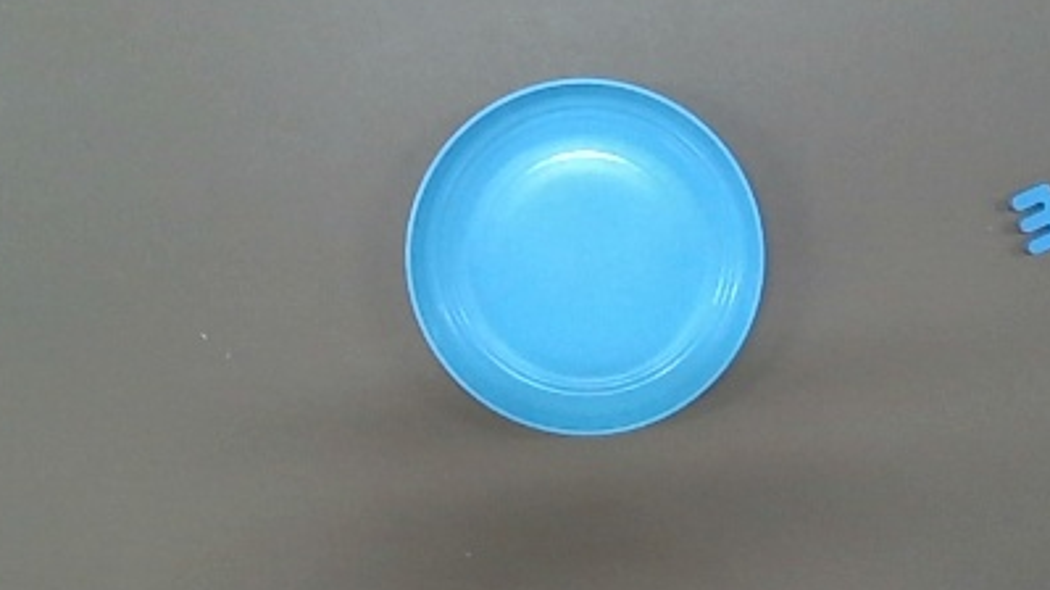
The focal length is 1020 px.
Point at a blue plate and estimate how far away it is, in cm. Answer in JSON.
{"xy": [582, 241], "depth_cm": 57.9}
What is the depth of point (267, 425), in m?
0.602
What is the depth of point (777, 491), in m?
0.609
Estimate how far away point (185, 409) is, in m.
0.600
